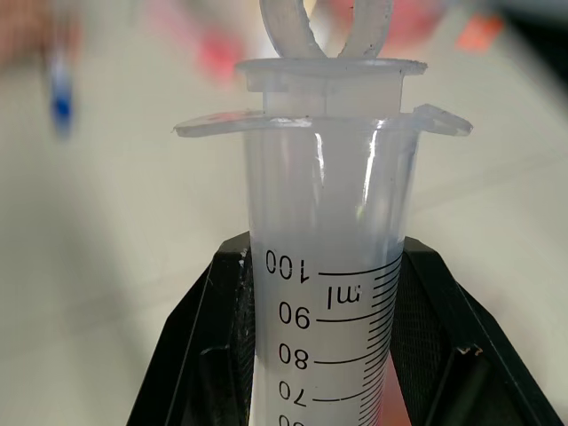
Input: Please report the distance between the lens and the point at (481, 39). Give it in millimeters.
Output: 503
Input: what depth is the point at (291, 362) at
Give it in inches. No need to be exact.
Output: 3
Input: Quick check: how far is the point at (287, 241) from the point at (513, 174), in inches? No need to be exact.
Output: 15
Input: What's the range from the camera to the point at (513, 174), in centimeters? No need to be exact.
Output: 37
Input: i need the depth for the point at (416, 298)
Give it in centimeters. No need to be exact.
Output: 7
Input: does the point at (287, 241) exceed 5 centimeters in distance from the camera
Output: Yes.
